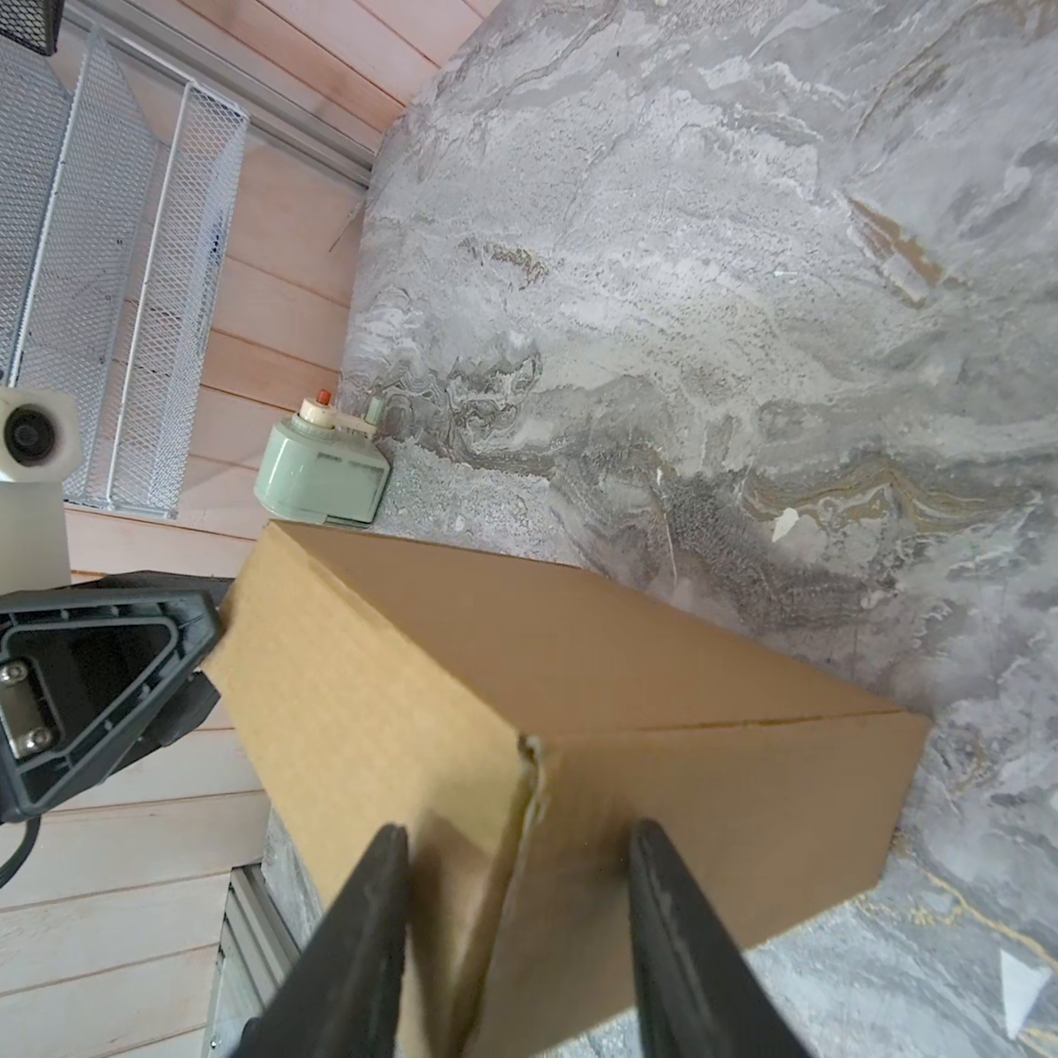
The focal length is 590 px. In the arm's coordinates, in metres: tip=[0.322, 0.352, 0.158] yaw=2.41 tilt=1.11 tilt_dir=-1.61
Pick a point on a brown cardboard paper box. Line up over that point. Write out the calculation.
Brown cardboard paper box: pixel (484, 699)
Where the gripper would land: (509, 855)
Offset right in the image ≈ 0.001 m
Offset up in the image ≈ 0.023 m
Image right, in the arm's axes = (cos(yaw), sin(yaw)) = (cos(2.41), sin(2.41)) = (-0.744, 0.668)
Image up, in the arm's axes = (-sin(yaw), cos(yaw)) = (-0.668, -0.744)
Move = offset right * image right + offset up * image up = 0.001 * (-0.744, 0.668) + 0.023 * (-0.668, -0.744) = (-0.016, -0.016) m
Target = tip + move = (0.322, 0.352) + (-0.016, -0.016) = (0.306, 0.336) m
Length of the move = sqrt((-0.016)^2 + (-0.016)^2) = 0.023 m
Lined up before the move (within 0.02 m)? 0.023 >= 0.02, so no
